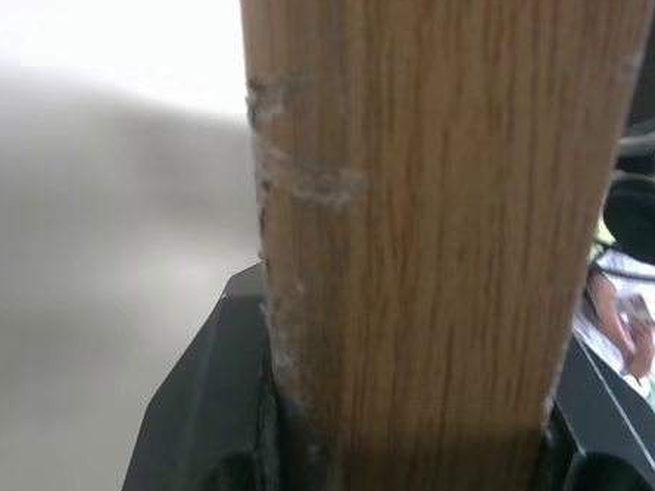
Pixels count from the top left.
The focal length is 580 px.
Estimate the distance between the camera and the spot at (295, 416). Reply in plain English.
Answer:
Looks like 6.1 cm.
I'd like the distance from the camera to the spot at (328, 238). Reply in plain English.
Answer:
5.2 cm.
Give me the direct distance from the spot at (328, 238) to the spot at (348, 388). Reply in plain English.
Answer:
About 1.5 cm.
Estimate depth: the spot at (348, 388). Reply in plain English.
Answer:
It's about 5.7 cm away.
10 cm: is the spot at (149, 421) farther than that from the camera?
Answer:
no
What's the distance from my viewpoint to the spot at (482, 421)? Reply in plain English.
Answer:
Roughly 5.9 cm from the viewpoint.
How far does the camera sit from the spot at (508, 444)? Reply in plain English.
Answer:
Its depth is about 6.1 cm.
